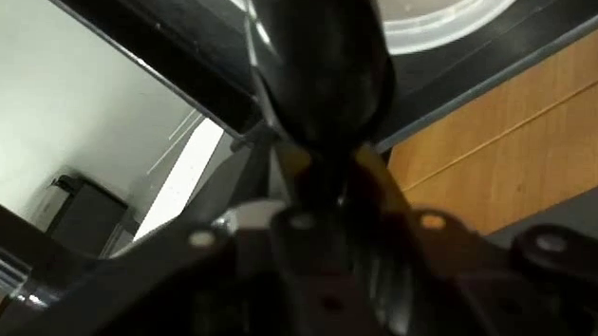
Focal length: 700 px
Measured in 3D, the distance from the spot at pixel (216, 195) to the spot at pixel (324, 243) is 20 cm.
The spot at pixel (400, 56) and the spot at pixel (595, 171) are 14 cm apart.
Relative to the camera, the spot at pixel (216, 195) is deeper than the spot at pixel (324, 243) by 20 cm.
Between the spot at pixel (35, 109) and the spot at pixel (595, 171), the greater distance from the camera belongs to the spot at pixel (35, 109).
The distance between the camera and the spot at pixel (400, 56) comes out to 30 cm.
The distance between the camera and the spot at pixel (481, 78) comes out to 27 cm.
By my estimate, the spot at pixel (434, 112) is 29 cm from the camera.
